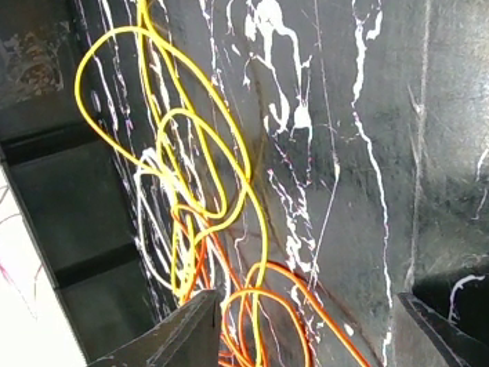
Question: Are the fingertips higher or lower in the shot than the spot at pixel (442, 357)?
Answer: higher

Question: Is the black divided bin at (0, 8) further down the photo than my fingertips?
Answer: no

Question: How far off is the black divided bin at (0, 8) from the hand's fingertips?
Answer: about 32.4 cm

